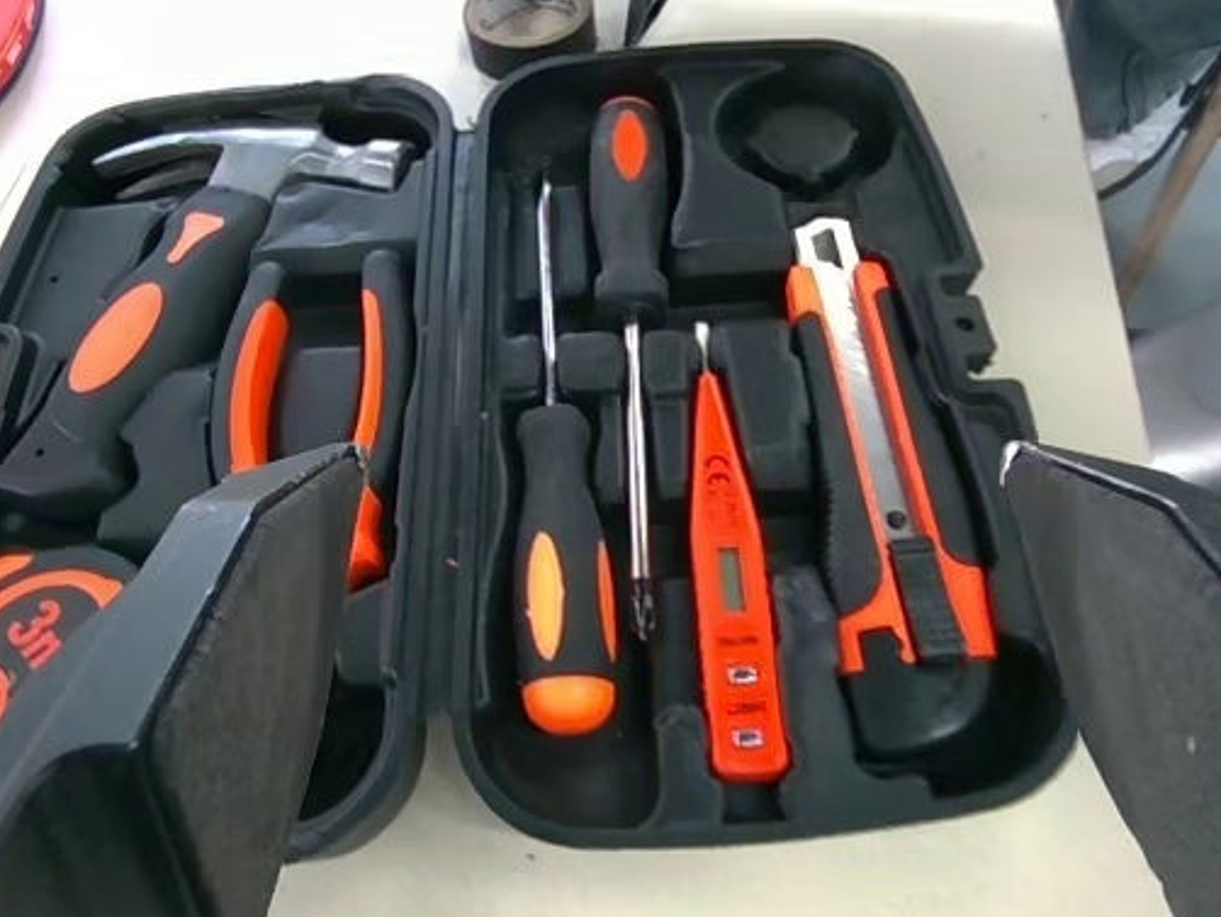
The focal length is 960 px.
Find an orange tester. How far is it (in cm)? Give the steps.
Location: (728, 619)
Edge pixels: (703, 373), (753, 781)
Apparent size = sqrt((753 - 703)^2 + (781 - 373)^2) = 411 px
Real size: about 10.2 cm
Distance from the camera = focal length * real size / apparent size = 960 * 10.2 / 411 = 23.8 cm
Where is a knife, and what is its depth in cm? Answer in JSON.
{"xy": [886, 502], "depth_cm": 23.4}
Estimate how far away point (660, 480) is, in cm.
23.9
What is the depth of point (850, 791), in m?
0.198
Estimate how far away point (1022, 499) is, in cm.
9.9
